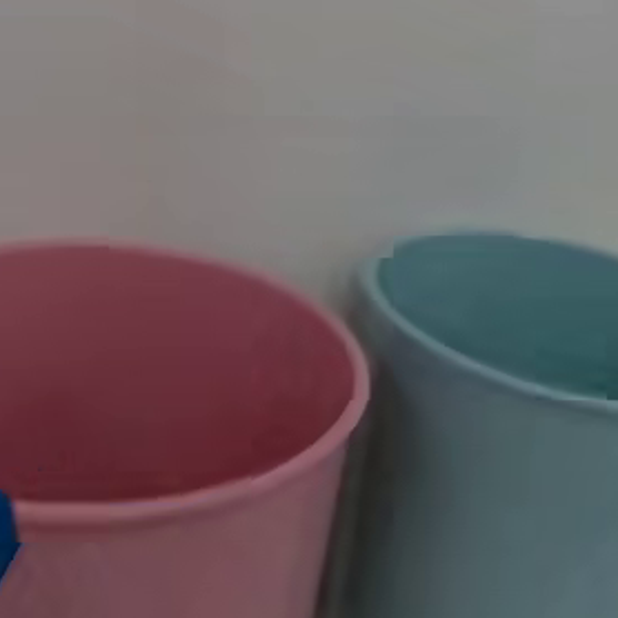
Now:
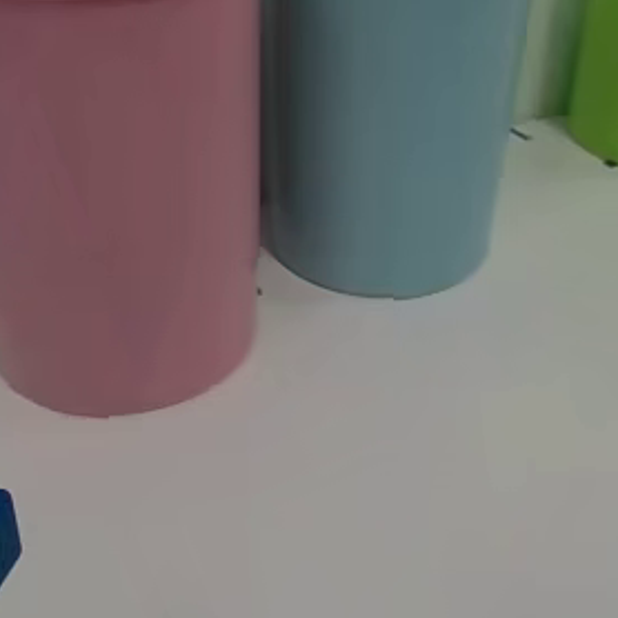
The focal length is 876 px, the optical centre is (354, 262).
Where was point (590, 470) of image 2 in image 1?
out of view
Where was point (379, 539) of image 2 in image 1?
out of view
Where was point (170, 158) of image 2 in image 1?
out of view
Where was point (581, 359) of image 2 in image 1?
out of view
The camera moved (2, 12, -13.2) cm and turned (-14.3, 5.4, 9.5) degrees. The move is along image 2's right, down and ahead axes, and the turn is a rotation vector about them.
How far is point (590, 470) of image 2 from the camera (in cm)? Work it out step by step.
Same point in image 1: out of view, so can't triangulate
Depth: about 42.7 cm
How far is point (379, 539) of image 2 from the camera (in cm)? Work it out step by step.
Same point in image 1: out of view, so can't triangulate
Depth: about 38.9 cm
